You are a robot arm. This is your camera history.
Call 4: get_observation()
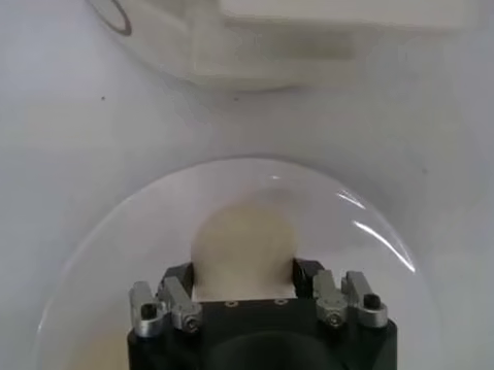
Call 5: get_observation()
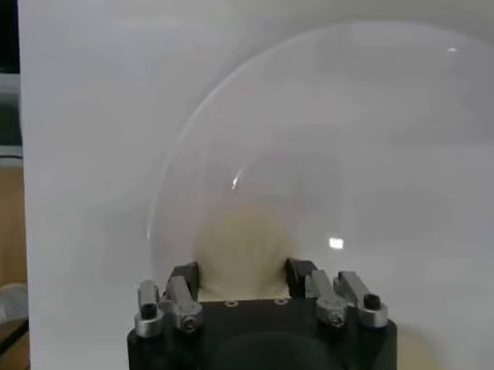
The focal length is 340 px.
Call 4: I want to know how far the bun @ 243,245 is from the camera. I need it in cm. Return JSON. {"result_cm": 22.7}
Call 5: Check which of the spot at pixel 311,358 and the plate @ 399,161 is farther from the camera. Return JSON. {"result": "plate @ 399,161"}
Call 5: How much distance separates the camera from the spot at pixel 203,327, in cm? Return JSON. {"result_cm": 14.5}
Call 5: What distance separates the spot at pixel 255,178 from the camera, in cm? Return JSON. {"result_cm": 25.1}
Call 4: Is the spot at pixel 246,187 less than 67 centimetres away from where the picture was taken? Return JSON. {"result": true}
